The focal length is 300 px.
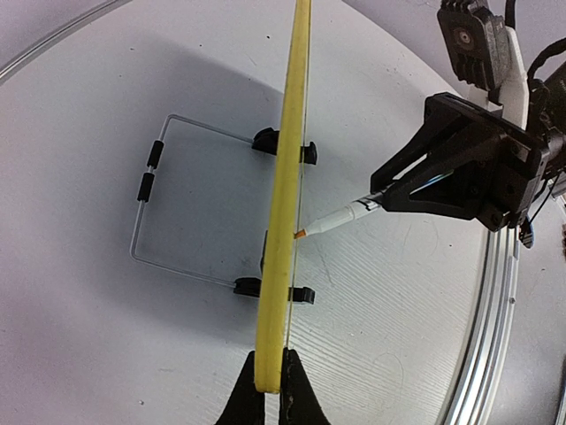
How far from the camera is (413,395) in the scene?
28.0 cm

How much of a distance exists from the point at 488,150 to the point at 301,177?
214 millimetres

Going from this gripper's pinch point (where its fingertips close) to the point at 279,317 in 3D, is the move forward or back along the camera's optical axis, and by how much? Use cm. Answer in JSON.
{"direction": "back", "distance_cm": 3.4}

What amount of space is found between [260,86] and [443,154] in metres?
0.271

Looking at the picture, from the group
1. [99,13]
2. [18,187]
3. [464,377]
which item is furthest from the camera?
[99,13]

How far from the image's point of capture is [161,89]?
315 mm

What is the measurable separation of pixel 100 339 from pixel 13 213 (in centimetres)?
14.7

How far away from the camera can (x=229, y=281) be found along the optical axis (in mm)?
265

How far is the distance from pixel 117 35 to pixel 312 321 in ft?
1.409

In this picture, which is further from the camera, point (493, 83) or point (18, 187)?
point (18, 187)

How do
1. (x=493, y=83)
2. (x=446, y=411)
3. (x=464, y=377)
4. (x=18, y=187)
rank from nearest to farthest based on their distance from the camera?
(x=493, y=83) → (x=18, y=187) → (x=446, y=411) → (x=464, y=377)

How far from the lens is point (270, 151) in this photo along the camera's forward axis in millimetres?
327

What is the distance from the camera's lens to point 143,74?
1.033 feet

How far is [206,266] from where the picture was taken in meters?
0.262

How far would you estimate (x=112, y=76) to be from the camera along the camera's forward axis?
0.984 ft

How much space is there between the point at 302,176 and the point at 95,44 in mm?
324

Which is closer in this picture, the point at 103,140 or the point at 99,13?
the point at 103,140

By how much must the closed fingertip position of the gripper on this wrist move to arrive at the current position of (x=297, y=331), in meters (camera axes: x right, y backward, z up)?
(0.021, -0.175, -0.066)

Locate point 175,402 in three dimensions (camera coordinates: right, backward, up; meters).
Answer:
(-0.084, -0.208, -0.165)

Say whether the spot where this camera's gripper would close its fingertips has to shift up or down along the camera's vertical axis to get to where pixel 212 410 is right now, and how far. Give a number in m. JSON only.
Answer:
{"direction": "down", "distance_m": 0.123}

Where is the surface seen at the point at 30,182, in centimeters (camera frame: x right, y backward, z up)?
(-24.0, -22.7, 2.4)

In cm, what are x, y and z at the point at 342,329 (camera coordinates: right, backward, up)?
(6.8, -28.4, -12.5)

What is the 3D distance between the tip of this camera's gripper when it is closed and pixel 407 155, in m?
0.145

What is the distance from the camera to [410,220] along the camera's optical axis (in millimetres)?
373

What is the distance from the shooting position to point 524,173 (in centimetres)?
14.5

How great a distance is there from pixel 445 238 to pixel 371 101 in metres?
0.238
